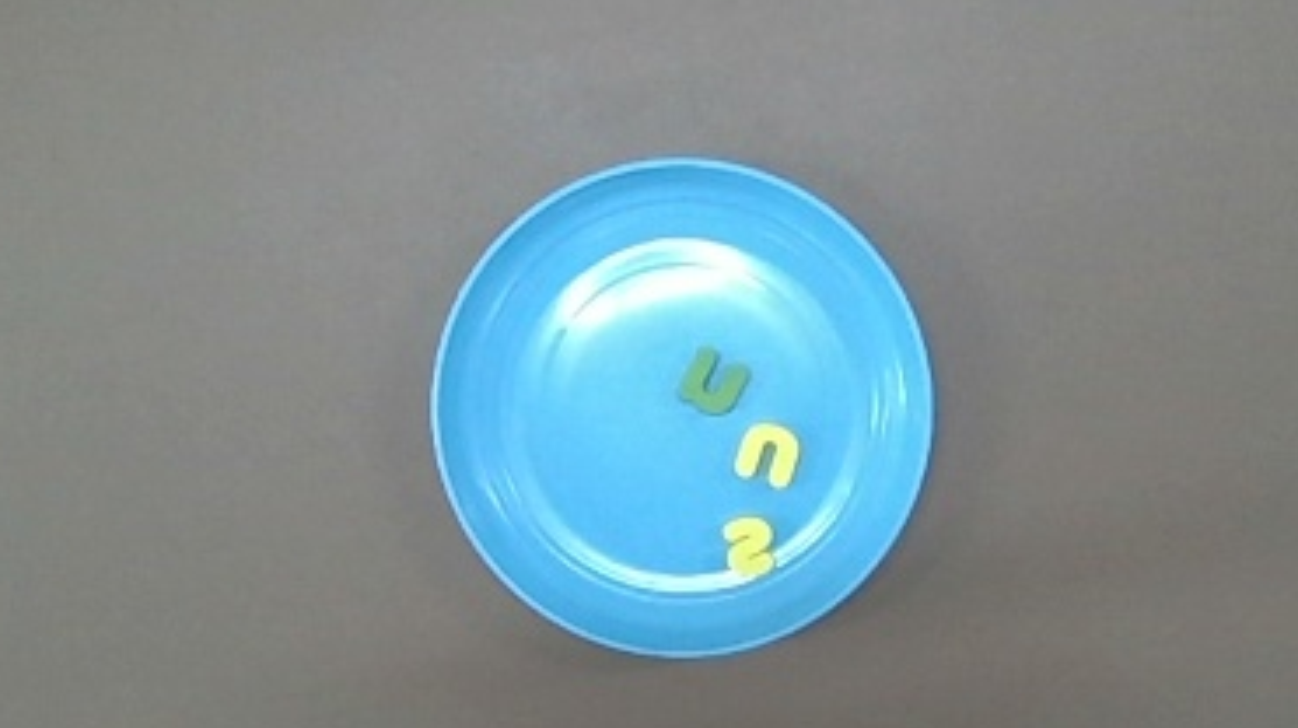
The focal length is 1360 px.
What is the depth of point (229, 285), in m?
0.56
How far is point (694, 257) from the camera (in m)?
0.55
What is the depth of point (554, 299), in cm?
55.2
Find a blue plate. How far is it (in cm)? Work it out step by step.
Position in the image: (676, 369)
Edge pixels: (506, 231), (857, 583)
Size in the image = √((857 - 506)² + (583 - 231)²) = 497 px
Physical size ≈ 19.7 cm
Depth = focal length · physical size / size in the image = 1360 · 19.7 / 497 = 53.9 cm
